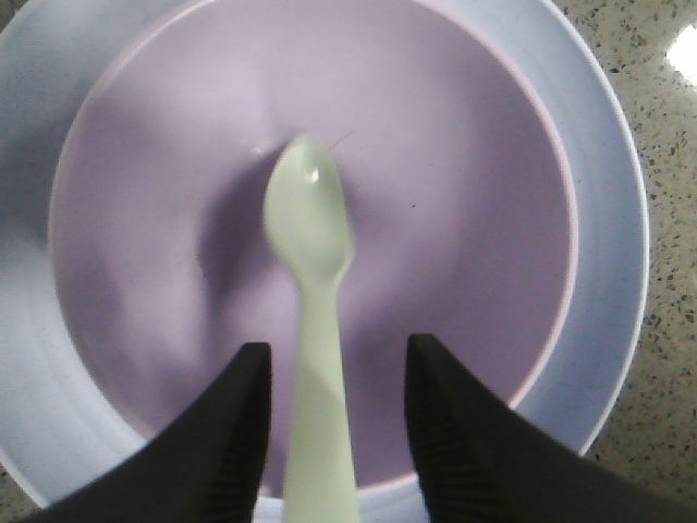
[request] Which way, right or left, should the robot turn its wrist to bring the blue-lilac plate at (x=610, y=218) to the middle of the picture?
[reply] right
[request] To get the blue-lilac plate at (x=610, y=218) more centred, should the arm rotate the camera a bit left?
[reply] no
